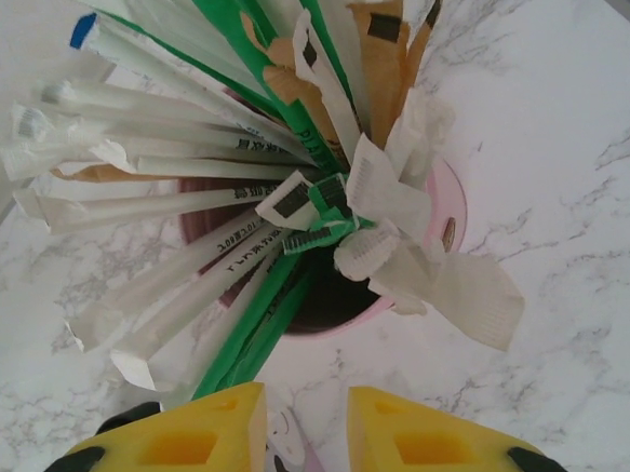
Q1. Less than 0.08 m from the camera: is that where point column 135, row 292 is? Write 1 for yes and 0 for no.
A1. 0

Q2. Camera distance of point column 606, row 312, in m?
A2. 0.248

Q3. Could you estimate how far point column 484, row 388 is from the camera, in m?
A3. 0.275

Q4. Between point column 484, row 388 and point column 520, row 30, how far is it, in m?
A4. 0.227

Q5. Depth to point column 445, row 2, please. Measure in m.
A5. 0.285

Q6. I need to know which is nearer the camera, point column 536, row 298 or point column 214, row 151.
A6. point column 214, row 151

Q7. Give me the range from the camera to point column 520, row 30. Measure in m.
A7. 0.267

